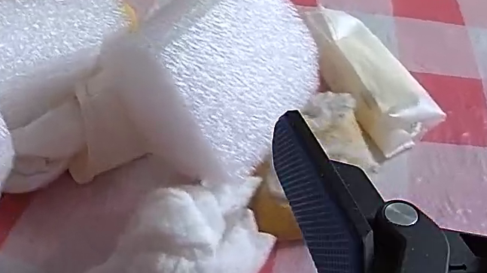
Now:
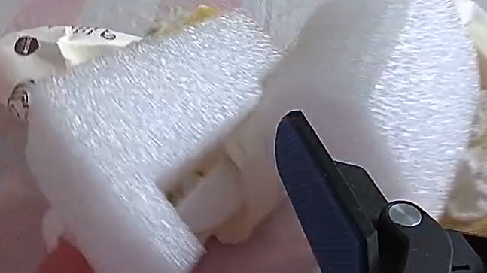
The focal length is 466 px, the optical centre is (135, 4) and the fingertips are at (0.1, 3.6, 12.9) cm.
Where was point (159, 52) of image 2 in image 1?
out of view
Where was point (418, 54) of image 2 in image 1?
[234, 32]
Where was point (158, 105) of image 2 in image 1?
[14, 38]
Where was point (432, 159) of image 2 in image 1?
[236, 126]
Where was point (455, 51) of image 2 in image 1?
[286, 41]
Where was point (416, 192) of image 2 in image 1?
[215, 148]
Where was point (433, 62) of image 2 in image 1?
[252, 42]
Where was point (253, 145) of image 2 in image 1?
[101, 96]
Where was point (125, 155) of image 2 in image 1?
out of view
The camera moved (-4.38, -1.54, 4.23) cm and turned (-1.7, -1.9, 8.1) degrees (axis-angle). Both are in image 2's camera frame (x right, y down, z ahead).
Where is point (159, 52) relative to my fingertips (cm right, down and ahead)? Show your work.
Same point in image 1: out of view, so can't triangulate
Depth by eye ≈ 13.6 cm
Right of the camera = (x − centre x) × depth ÷ focal length = (159 − 135) × 13.6 ÷ 466 = 0.7 cm
Down from the camera = (y − centre y) × depth ÷ focal length = (52 − 4) × 13.6 ÷ 466 = 1.4 cm
From the fingertips = (right, down, depth) − fingertips = (0.7, 1.4, 13.6) − (0.1, 3.6, 12.9) = (0.6, -2.2, 0.7) cm
Between the fingers? no
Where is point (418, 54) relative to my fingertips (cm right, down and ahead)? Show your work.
Same point in image 1: (234, 32)
Lens distortion: too large to triangulate
Depth by eye ≈ 11.8 cm
Right of the camera ≈ 8.4 cm
Down from the camera ≈ 1.5 cm
From the fingertips = (right, down, depth) − fingertips = (8.4, 1.5, 11.8) − (0.1, 3.6, 12.9) = (8.3, -2.1, -1.1) cm
Between the fingers? no
